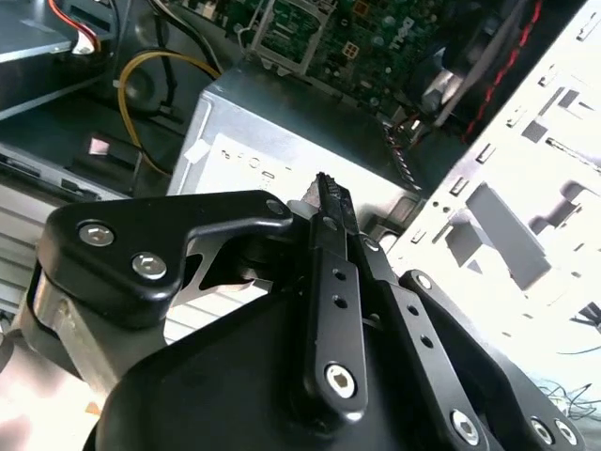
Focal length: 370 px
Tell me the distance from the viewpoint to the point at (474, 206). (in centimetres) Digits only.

39

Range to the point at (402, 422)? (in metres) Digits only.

0.07

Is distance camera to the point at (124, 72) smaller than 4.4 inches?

Nope

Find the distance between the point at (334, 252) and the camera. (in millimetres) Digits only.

107

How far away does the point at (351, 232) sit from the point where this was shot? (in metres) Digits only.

0.13

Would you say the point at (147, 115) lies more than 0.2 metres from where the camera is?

Yep

